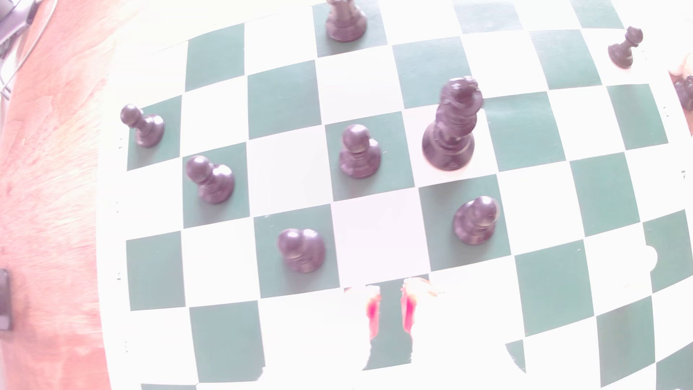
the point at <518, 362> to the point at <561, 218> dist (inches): 3
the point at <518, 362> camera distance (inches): 7
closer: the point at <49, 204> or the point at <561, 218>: point at <561, 218>
